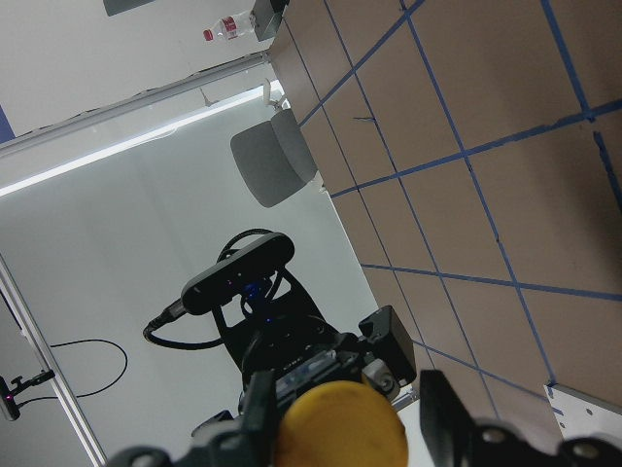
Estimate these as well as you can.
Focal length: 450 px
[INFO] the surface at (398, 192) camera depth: 100 centimetres.
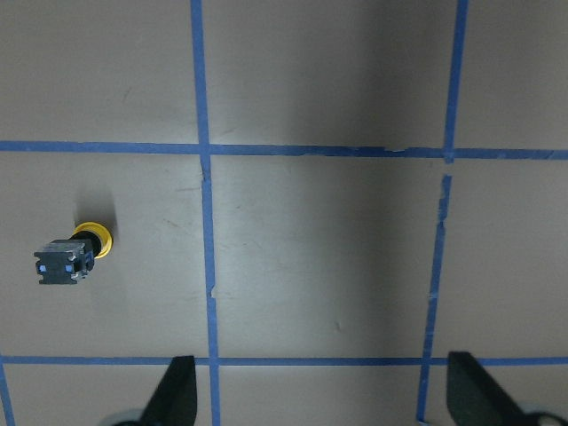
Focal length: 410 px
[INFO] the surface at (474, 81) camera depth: 39 centimetres.
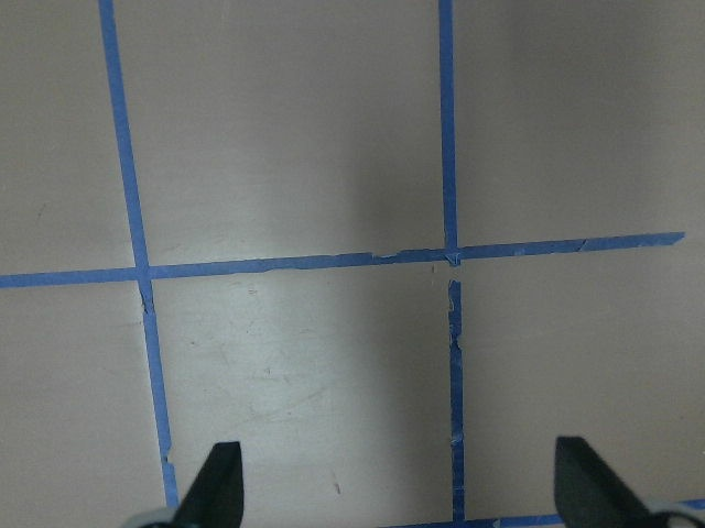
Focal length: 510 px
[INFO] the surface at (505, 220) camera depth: 40 centimetres.
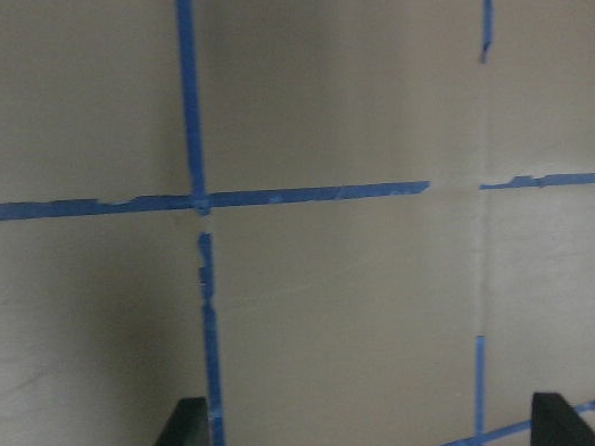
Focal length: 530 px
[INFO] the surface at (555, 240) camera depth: 44 centimetres.
